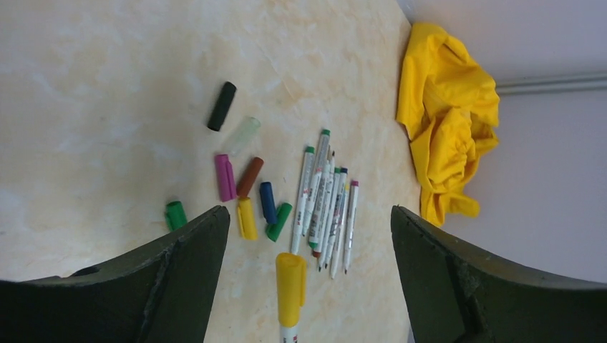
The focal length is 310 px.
Q1. how far do I still have to push forward to be even with the green cap at [275, 228]
A1. 3.1 inches

Q2. Looking at the image, how far left or right of the fingertips is the green cap at [275, 228]?
A2. left 1.4 inches

Q3. Tell me how far into the scene the yellow cap at [245, 206] sits, measured from the camera.
A3. 11.2 inches

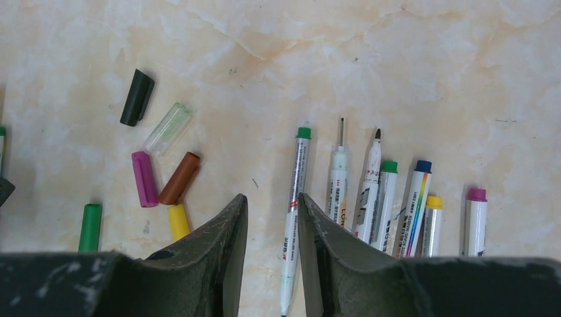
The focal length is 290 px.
Q4. how far do I still have to push forward to be even with the blue cap at [423, 164]
A4. 1.4 inches

Q5. Looking at the image, how far left or right of the fingertips is the brown cap at [184, 175]?
A5. left 2.5 inches

Q6. Tell me how far into the scene the brown cap at [184, 175] sits, measured from the camera.
A6. 8.0 inches

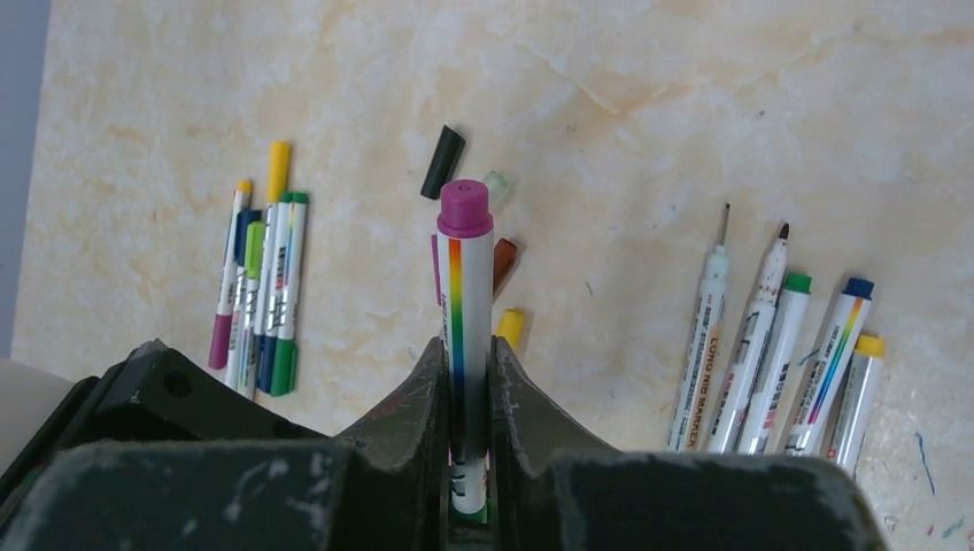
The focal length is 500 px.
Q7. how far do I still have to push forward to be even with the green cap at [255, 230]
A7. 6.6 inches

Q8. Looking at the image, how far left or right of the fingertips is the yellow cap at [278, 148]?
A8. left 5.4 inches

Q9. Tell me how far into the scene the yellow cap at [278, 148] sits, measured from the camera.
A9. 13.3 inches

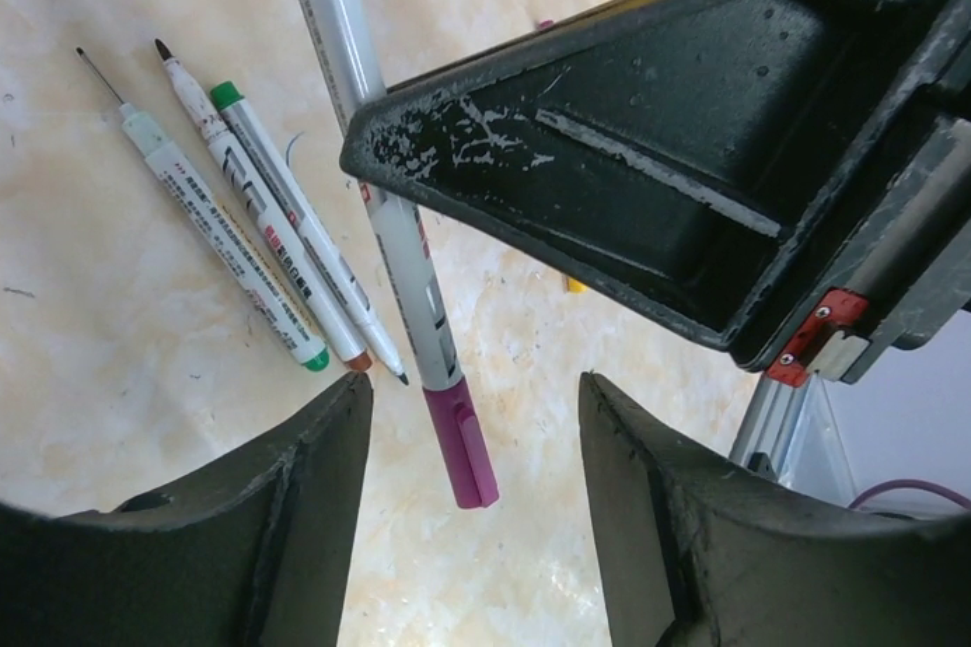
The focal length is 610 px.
Q10. how far do I still have to push forward to be even with the green cap at [226, 94]
A10. 4.4 inches

Q11. Looking at the image, how far left or right of the fingertips is the green cap at [226, 94]?
A11. left 3.4 inches

Q12. Tell me how far into the scene the purple cap at [449, 402] sits, measured from the camera.
A12. 5.7 inches

